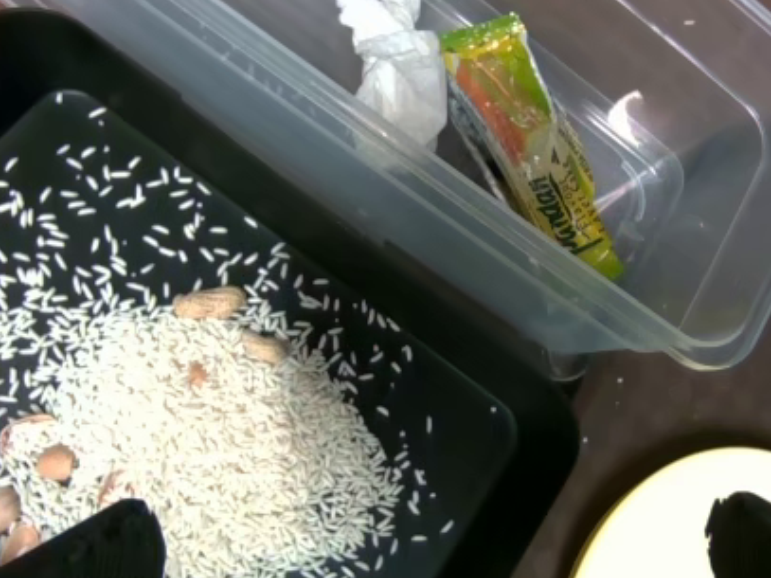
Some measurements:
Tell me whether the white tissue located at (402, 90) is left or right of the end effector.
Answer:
left
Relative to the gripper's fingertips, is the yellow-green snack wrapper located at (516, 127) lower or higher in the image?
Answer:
higher
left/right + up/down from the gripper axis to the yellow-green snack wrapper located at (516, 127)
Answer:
1.6 in to the right; 1.0 in up
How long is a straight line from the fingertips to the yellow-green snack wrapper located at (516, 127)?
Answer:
8.6 in
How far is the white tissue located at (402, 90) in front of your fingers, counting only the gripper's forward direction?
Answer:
7.7 in
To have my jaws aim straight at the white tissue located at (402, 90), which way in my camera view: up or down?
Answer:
up
